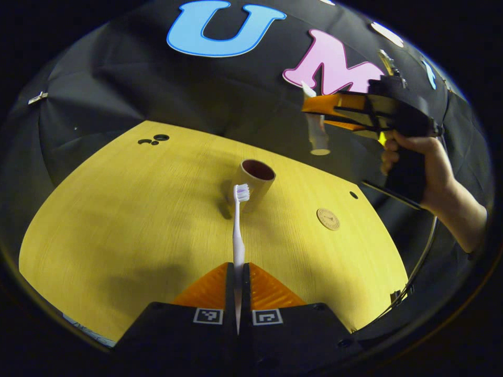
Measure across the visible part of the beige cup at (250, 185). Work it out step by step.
True size ≈ 7.1 cm
Endpoints: (233, 176), (264, 193)
Size in the image = √((264 - 233)² + (193 - 176)²) = 35 px
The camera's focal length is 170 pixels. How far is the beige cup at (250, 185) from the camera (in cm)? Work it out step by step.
Distance = focal length × true size / size in the image = 170 × 7.1 / 35 = 34.5 cm
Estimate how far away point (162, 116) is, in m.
0.506
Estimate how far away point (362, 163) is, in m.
0.639
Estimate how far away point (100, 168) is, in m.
0.285
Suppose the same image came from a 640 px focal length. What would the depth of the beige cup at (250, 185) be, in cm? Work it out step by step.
Distance = focal length × true size / size in the image = 640 × 7.1 / 35 = 129.8 cm
